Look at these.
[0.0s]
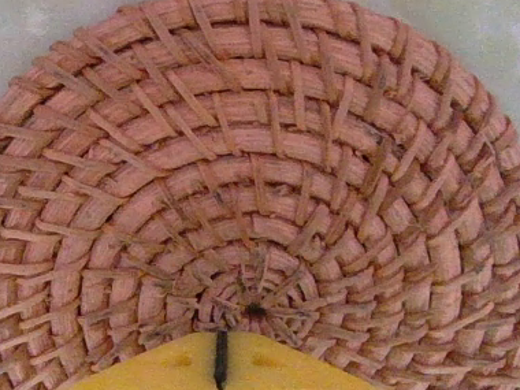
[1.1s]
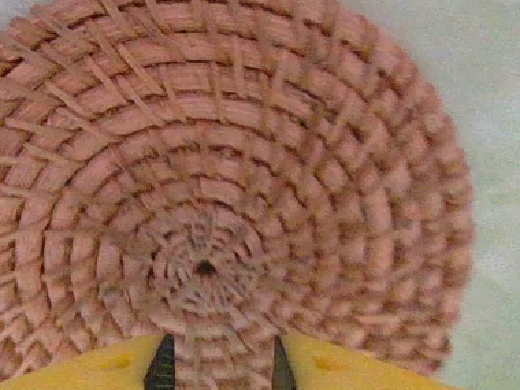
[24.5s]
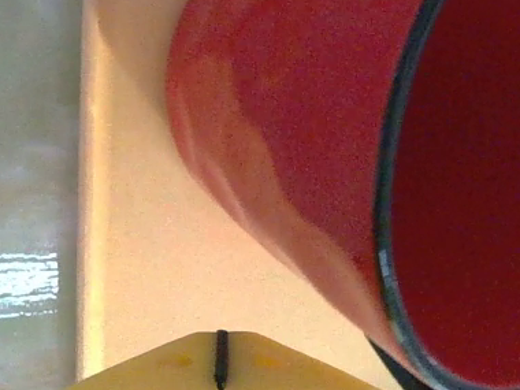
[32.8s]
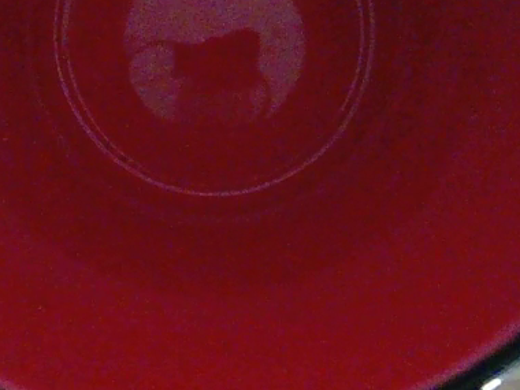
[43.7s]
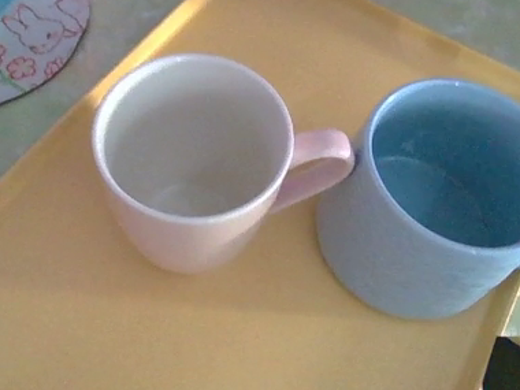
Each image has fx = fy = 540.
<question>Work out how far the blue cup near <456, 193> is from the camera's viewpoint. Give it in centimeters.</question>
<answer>about 32.7 cm</answer>
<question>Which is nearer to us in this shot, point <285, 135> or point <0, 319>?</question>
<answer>point <285, 135></answer>
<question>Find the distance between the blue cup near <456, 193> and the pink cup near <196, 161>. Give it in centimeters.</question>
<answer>about 15.5 cm</answer>
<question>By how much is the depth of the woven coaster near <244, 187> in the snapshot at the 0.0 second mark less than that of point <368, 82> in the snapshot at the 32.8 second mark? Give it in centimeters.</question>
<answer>3.4 cm</answer>
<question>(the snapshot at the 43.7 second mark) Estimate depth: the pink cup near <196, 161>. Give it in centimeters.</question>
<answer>about 29.4 cm</answer>
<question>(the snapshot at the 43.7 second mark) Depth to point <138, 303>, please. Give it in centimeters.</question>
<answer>about 28.3 cm</answer>
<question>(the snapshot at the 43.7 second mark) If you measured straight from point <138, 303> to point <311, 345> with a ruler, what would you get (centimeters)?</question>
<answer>about 9.2 cm</answer>
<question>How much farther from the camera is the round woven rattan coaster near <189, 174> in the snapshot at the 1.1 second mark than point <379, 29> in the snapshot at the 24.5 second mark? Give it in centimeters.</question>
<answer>3.0 cm</answer>
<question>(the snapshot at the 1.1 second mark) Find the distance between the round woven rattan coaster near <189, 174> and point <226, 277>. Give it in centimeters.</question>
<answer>about 2.2 cm</answer>
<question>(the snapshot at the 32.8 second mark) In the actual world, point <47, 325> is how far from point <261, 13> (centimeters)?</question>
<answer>about 9.0 cm</answer>
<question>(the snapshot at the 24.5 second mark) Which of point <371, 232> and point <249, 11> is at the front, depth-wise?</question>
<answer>point <371, 232></answer>
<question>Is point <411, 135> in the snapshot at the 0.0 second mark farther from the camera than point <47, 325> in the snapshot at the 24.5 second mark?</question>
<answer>no</answer>
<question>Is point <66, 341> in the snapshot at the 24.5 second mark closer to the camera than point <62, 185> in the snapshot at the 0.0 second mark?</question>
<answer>no</answer>
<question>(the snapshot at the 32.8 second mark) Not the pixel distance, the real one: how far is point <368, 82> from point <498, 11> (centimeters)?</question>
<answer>about 4.5 cm</answer>
